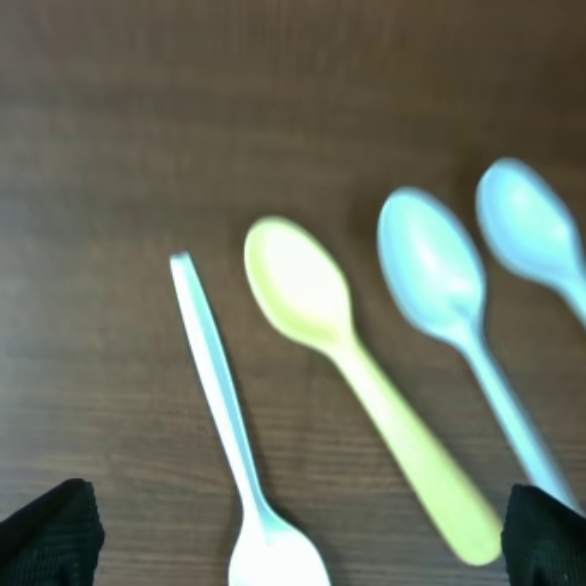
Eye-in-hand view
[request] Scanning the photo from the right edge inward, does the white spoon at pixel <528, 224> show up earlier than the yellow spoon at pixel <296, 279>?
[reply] yes
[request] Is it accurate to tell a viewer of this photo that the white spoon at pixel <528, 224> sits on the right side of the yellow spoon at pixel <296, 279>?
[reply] yes
